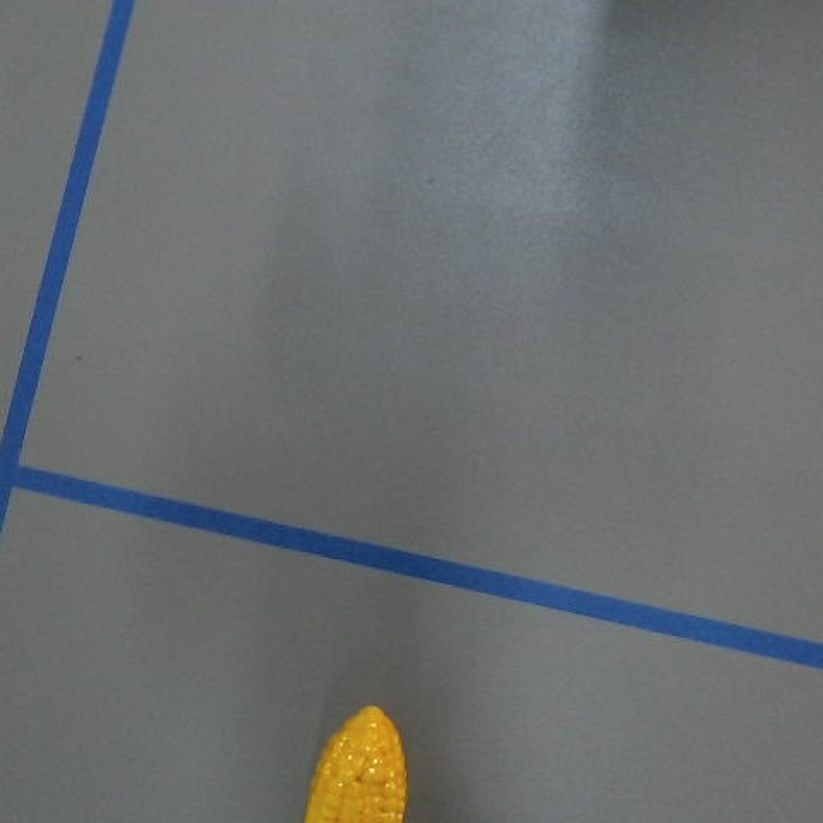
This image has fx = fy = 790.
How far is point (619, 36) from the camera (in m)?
0.32
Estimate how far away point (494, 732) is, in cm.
31.5
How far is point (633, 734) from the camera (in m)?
0.31
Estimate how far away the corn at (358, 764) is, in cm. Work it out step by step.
Physical size ~ 3.3 cm
Edge pixels: (318, 764), (403, 764)
Apparent size = 403 - 318 = 85 px
Distance = focal length * physical size / apparent size = 790 * 3.3 / 85 = 30.7 cm
